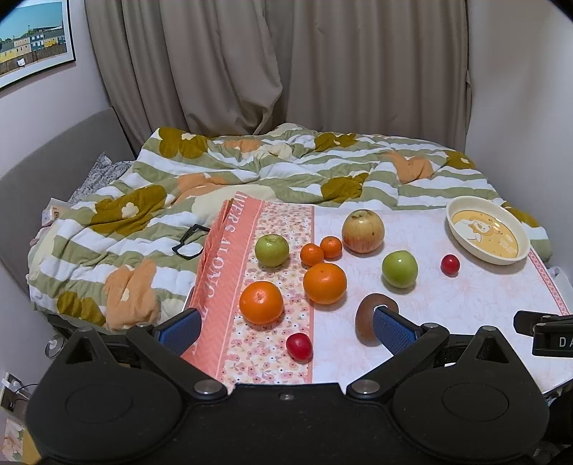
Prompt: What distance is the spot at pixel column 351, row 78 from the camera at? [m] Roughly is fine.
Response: 1.24 meters

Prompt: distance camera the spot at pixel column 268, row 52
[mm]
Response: 1073 millimeters

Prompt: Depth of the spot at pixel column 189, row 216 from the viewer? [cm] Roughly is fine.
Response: 84 centimeters

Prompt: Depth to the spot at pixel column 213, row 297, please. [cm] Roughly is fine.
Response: 39 centimeters

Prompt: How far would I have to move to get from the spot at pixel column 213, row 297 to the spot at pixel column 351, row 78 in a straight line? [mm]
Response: 1410 millimeters

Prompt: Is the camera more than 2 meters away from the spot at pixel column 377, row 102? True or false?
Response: false

